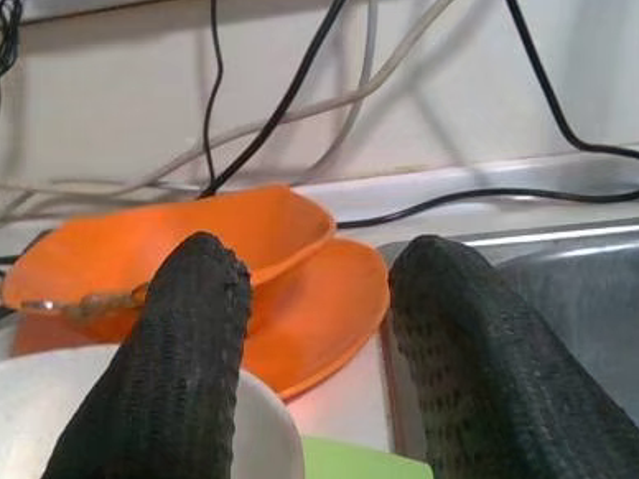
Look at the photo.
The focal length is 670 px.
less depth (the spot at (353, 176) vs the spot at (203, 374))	the spot at (203, 374)
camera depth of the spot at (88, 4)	50.5 centimeters
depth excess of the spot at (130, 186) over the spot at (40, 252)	13.6 centimeters
